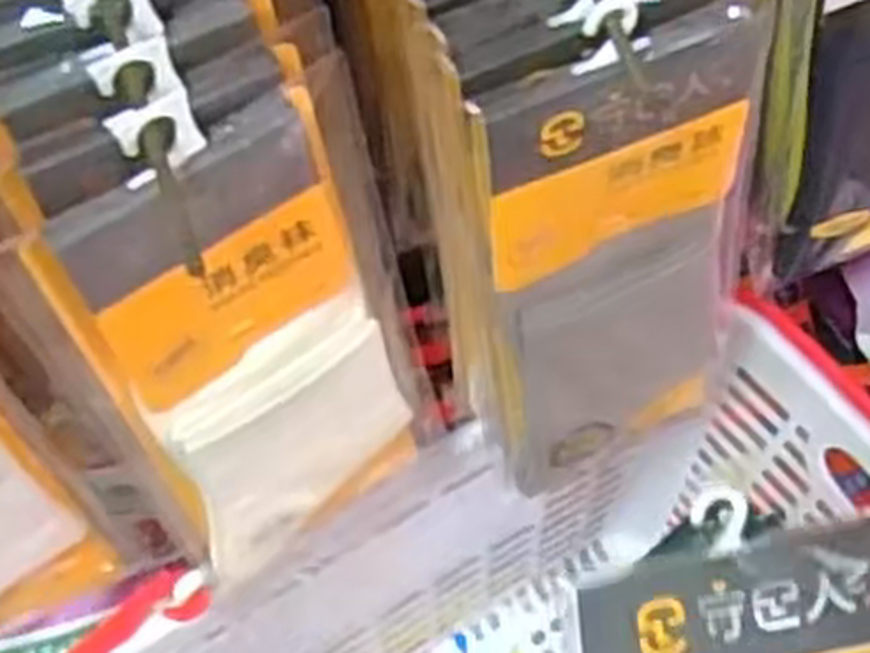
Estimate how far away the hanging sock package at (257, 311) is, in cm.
43.2
